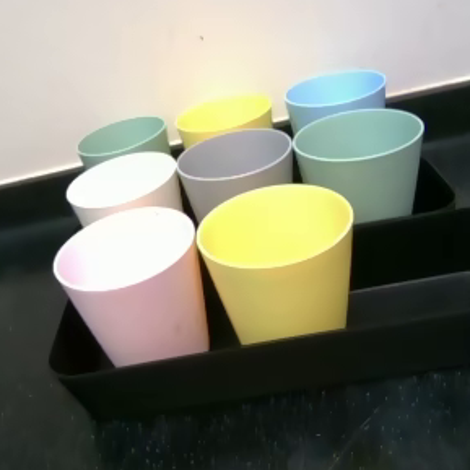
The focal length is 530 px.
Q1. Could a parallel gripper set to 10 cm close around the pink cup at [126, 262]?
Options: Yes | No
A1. Yes

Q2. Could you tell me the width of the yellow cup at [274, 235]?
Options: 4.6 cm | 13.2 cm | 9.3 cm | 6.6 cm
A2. 6.6 cm

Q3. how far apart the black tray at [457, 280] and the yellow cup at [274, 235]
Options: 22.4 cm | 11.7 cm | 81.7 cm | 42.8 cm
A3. 11.7 cm

